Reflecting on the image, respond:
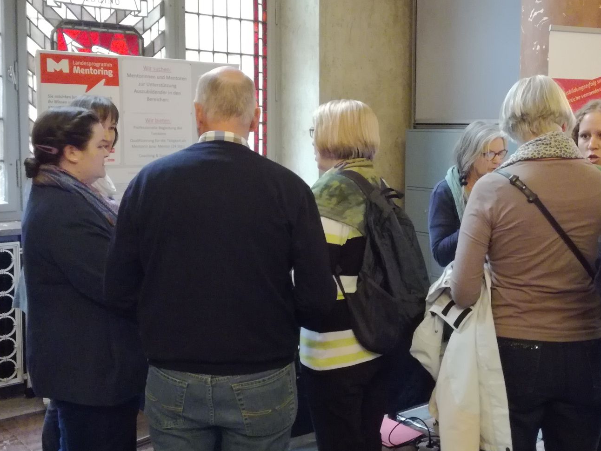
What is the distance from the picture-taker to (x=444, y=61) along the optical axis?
602cm

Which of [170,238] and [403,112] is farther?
[403,112]

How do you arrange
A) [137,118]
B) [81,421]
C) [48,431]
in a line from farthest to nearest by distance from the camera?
[137,118]
[48,431]
[81,421]

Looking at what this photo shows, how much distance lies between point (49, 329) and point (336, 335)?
79 cm

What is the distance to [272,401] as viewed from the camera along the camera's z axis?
6.21ft

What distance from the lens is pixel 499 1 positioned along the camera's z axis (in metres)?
5.53

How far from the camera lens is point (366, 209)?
217cm

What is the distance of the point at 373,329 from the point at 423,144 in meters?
3.96

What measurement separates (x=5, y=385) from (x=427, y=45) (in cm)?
398

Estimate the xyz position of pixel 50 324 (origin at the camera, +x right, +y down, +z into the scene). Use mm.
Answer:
(-688, 271, 2179)

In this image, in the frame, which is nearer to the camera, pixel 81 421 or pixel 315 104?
pixel 81 421

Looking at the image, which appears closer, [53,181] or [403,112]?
[53,181]

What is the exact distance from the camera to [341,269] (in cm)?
217

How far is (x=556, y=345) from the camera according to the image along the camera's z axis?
1.97 metres

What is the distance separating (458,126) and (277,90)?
4.85 feet

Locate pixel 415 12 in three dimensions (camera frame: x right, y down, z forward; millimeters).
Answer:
(965, -1797, 6252)

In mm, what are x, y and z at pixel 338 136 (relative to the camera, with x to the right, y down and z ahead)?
(113, -263, 2225)

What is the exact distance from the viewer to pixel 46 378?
2.15m

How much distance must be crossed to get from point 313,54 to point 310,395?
3.92 meters

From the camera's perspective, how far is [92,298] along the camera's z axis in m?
2.14

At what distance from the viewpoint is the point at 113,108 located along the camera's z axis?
268 cm

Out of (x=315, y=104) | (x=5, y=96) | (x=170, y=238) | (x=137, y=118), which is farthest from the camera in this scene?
(x=315, y=104)

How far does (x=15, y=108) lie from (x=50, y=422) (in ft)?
8.64
